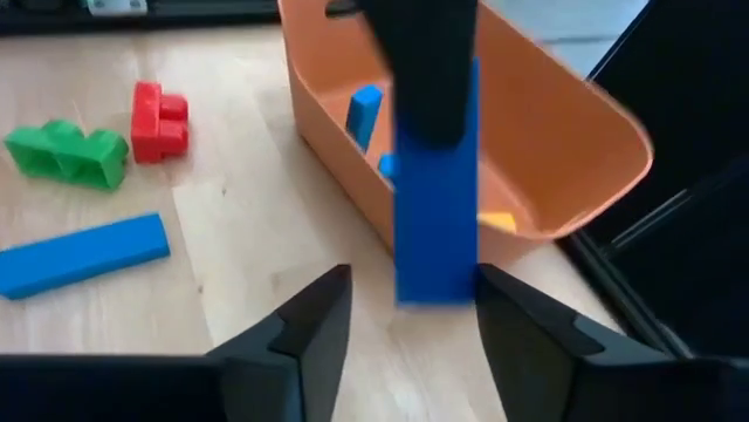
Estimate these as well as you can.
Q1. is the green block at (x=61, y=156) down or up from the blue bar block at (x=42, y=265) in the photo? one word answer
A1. up

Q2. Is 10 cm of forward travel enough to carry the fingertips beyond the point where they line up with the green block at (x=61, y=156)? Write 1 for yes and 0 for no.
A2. 0

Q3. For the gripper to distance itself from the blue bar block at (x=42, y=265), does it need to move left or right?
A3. right

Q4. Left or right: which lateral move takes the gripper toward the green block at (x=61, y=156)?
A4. left

